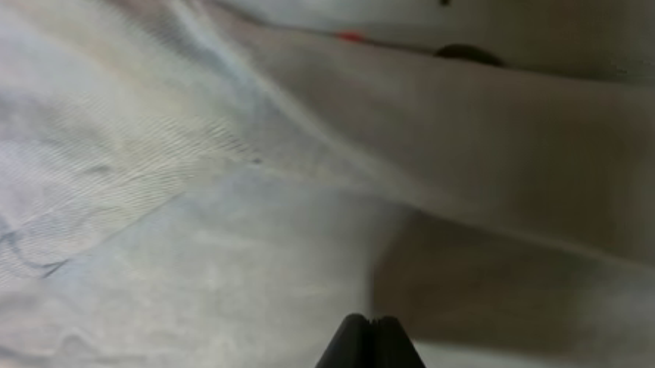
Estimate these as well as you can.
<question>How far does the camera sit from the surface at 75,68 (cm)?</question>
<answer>Close to 11.0 cm.</answer>
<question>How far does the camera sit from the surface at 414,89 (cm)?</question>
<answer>8.4 cm or so.</answer>
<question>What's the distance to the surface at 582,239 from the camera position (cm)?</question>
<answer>Around 8.2 cm.</answer>
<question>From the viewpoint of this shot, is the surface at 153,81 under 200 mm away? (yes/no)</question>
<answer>yes</answer>
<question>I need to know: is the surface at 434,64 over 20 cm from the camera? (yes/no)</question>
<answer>no</answer>
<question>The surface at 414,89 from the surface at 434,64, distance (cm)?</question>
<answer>approx 0.6 cm</answer>
